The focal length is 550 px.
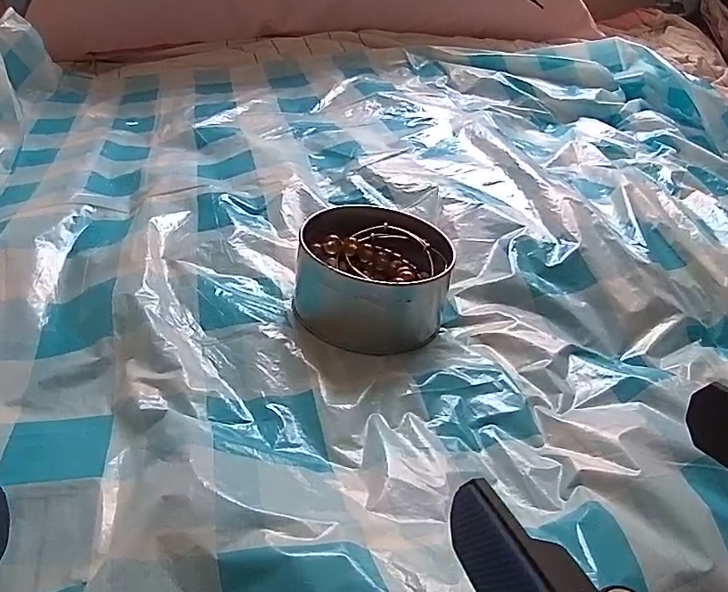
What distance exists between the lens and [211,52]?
890 millimetres

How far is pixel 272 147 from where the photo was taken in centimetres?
55.0

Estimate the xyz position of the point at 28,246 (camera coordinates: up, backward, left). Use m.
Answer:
(0.041, -0.361, 0.252)

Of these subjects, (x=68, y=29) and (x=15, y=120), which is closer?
(x=15, y=120)

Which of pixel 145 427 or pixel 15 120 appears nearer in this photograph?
pixel 145 427

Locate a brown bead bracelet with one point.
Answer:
(364,258)

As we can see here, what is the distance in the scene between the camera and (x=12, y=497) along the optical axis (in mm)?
196

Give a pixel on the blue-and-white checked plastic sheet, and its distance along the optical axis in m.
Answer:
(141, 463), 0.220 m

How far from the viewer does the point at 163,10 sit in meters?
0.83

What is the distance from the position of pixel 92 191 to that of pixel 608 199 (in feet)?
1.55

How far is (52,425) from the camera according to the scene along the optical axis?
24.4cm

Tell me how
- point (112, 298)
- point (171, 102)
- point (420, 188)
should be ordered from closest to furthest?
point (112, 298) < point (420, 188) < point (171, 102)

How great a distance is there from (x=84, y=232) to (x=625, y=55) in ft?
2.83

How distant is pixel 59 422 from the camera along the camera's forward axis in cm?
24.8

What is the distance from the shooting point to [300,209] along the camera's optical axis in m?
0.43

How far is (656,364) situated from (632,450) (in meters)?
0.11

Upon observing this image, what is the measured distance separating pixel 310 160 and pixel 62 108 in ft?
1.37

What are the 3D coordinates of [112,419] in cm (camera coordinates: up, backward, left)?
(-6.2, -25.0, 12.4)

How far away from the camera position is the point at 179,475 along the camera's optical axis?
0.20 meters
